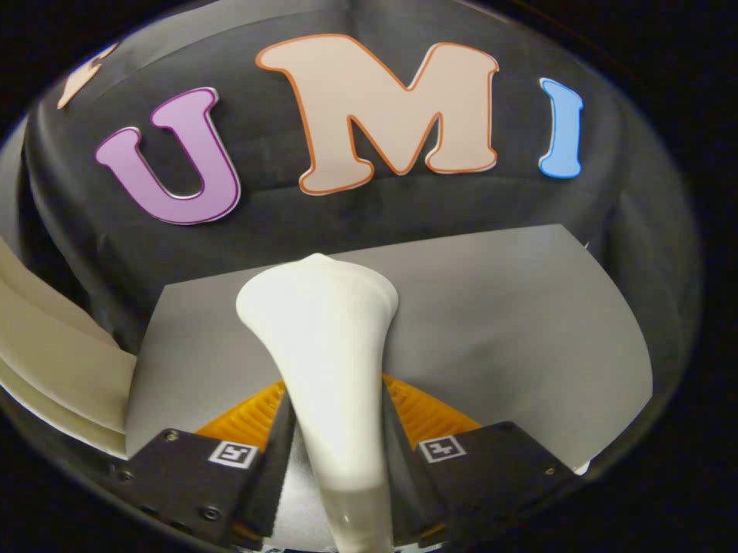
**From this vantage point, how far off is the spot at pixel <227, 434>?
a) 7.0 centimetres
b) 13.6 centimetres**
a

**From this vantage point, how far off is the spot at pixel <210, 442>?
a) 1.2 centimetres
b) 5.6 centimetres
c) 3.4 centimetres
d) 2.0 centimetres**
b

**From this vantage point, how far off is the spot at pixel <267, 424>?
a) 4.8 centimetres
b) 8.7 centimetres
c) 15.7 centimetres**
b

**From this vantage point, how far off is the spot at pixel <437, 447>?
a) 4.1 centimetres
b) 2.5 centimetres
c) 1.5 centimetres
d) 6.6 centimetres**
d

